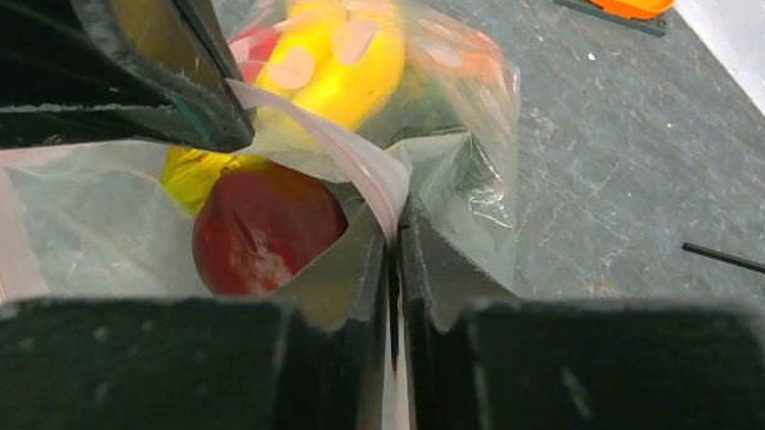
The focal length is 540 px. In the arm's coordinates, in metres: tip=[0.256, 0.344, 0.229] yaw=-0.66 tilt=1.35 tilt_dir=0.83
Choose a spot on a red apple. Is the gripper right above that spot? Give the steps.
Red apple: at (268, 224)
Where the gripper would land: (288, 312)
Error right in the image ≈ -0.026 m
Error up in the image ≈ 0.020 m
Image right, in the arm's axes = (cos(yaw), sin(yaw)) = (cos(-0.66), sin(-0.66)) = (0.790, -0.613)
Image up, in the arm's axes = (-sin(yaw), cos(yaw)) = (0.613, 0.790)
Move = error right × image right + error up × image up = -0.026 × (0.790, -0.613) + 0.020 × (0.613, 0.790) = (-0.008, 0.032) m
New position = tip + move = (0.256, 0.344) + (-0.008, 0.032) = (0.248, 0.376) m
Length of the move = √((-0.008)² + 0.032²) = 0.033 m
Lined up (within 0.02 m)? 0.033 ≥ 0.02, so no
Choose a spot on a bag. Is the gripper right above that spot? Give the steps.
Bag: at (342, 97)
Where the gripper would land: (288, 312)
Error right in the image ≈ 0.003 m
Error up in the image ≈ 0.086 m
Image right, in the arm's axes = (cos(yaw), sin(yaw)) = (cos(-0.66), sin(-0.66)) = (0.790, -0.613)
Image up, in the arm's axes = (-sin(yaw), cos(yaw)) = (0.613, 0.790)
Move = error right × image right + error up × image up = 0.003 × (0.790, -0.613) + 0.086 × (0.613, 0.790) = (0.055, 0.066) m
New position = tip + move = (0.256, 0.344) + (0.055, 0.066) = (0.311, 0.410) m
Length of the move = √(0.055² + 0.066²) = 0.086 m
Lined up (within 0.02 m)? 0.086 ≥ 0.02, so no
